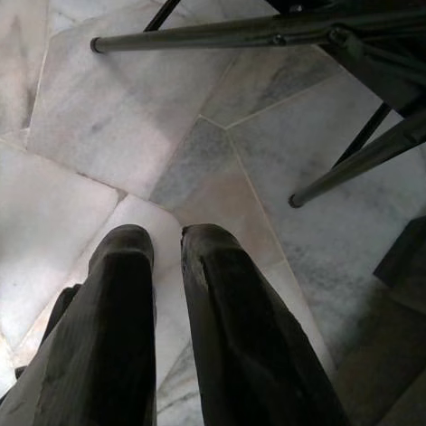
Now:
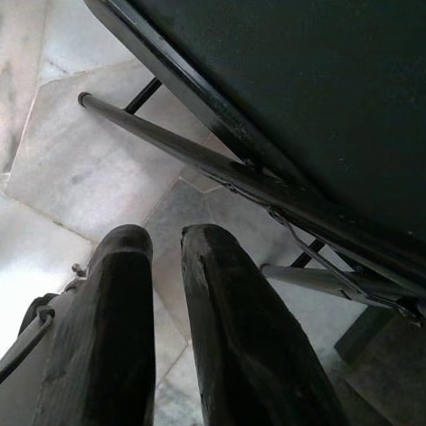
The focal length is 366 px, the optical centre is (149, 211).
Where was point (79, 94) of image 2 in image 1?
[90, 40]
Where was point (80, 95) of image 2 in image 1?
[92, 40]
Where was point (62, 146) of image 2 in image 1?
[79, 96]
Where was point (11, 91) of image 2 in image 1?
[22, 46]
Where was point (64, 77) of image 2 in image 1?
[74, 26]
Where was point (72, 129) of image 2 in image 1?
[87, 78]
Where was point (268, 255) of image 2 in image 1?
[296, 185]
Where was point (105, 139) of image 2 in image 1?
[120, 85]
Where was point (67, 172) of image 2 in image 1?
[86, 122]
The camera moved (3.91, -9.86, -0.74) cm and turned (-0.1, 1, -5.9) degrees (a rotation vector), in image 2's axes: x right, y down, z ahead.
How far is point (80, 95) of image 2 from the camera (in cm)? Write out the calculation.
In image 1: (92, 40)
Lens distortion: small
Without the rotation = (92, 40) rotated by (0.1, -1, 5.9) degrees = (103, 34)
Shift in y = 34 − 95 = -61 px
Pixels from centre = 34 − 211 = -177 px
Depth = (focal length × move down − pixels from centre × move ahead) ÷ shift = (366 × (-9.86) − (-177) × (-0.74)) ÷ (-61) = (-3608.76 − 130.98) ÷ (-61) = -3739.74 ÷ (-61) = 61.3 cm
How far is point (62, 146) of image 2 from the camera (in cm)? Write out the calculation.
In image 1: (79, 96)
Lens distortion: small
Without the rotation = (79, 96) rotated by (0.1, -1, 5.9) degrees = (85, 88)
Shift in y = 88 − 146 = -58 px
Pixels from centre = 88 − 211 = -123 px
Depth = (focal length × move down − pixels from centre × move ahead) ÷ shift = (366 × (-9.86) − (-123) × (-0.74)) ÷ (-58) = (-3608.76 − 91.02) ÷ (-58) = -3699.78 ÷ (-58) = 63.8 cm
